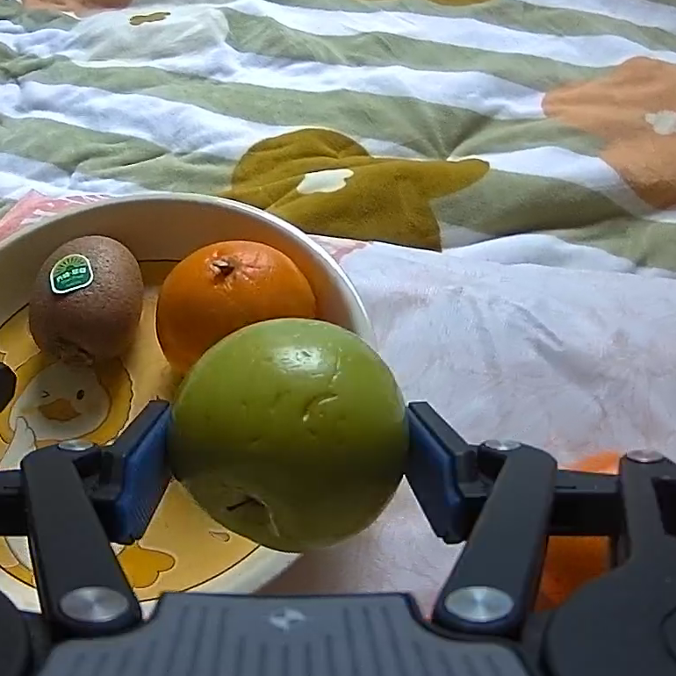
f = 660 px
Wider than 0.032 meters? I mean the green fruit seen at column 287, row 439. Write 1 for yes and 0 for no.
1
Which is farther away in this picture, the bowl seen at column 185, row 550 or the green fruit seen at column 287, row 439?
The bowl.
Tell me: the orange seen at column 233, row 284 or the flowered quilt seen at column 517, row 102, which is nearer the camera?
The orange.
